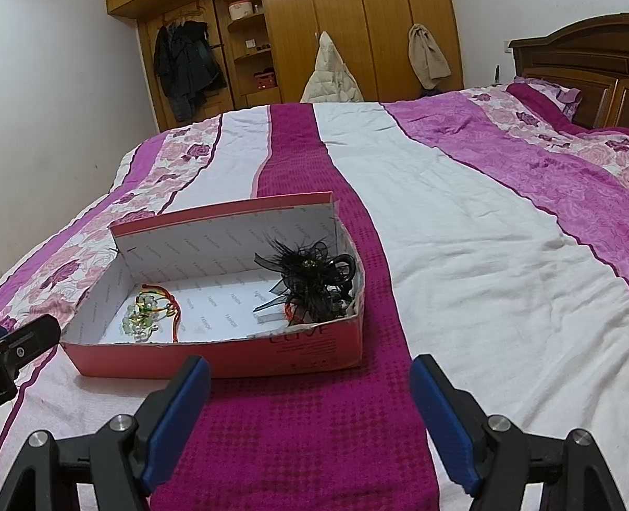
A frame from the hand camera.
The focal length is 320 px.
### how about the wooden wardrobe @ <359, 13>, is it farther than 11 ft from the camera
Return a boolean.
False

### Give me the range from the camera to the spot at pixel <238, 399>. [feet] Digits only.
0.7

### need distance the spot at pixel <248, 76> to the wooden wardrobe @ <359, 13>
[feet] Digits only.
4.0

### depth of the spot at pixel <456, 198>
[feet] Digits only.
1.5

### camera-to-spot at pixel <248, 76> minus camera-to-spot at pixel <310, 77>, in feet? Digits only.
1.2

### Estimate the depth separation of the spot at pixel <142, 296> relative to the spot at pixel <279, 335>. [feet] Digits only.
0.4

